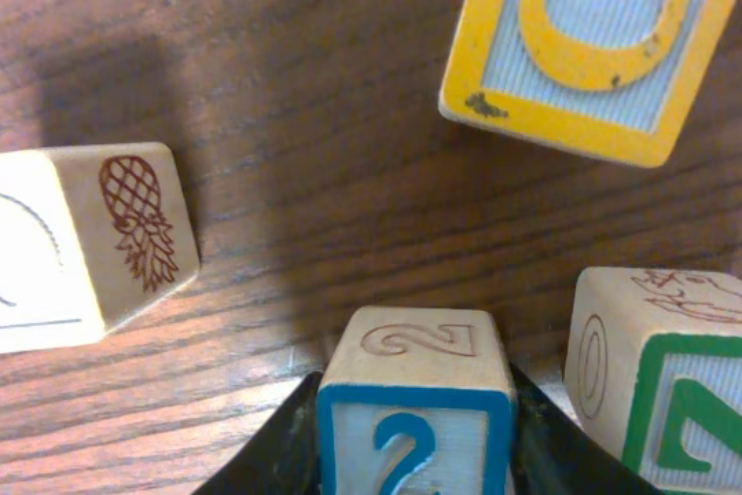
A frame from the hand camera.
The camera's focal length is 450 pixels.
Prompt: Give the horizontal offset in the image from the fingertips to the cube seen at (415, 398).
Response: 3 millimetres right.

Prompt: To center the block seen at (80, 246) on the gripper's axis, what sideways and vertical motion is required?
Response: 47 millimetres left, then 44 millimetres up.

Prompt: Is the cube seen at (415, 398) higher or lower than the gripper's aim point in the wrist camera, and by what distance?
Response: 20 millimetres up.

